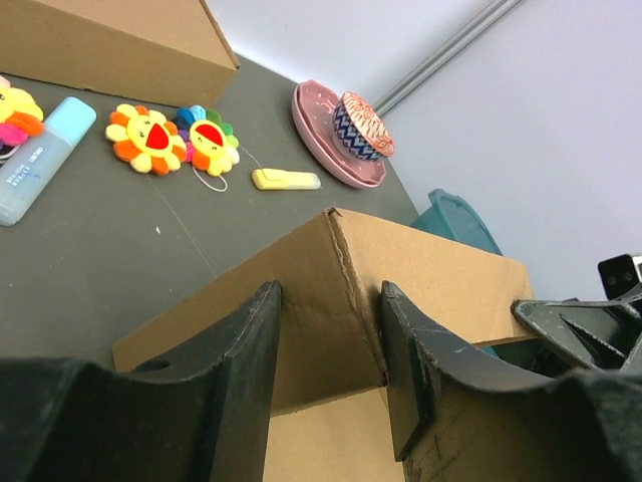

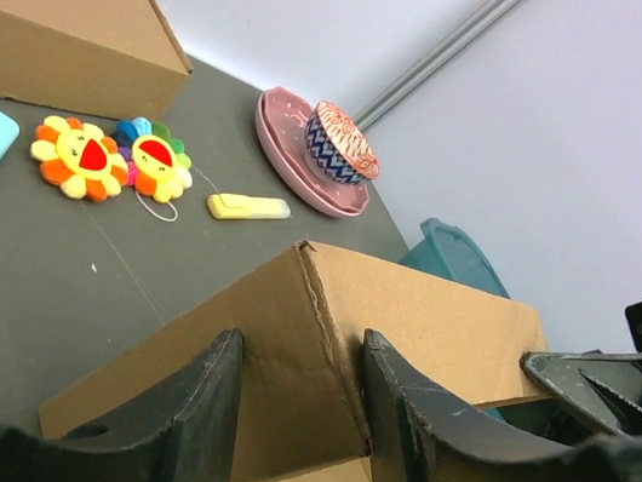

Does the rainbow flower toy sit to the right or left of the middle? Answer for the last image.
left
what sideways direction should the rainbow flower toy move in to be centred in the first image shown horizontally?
right
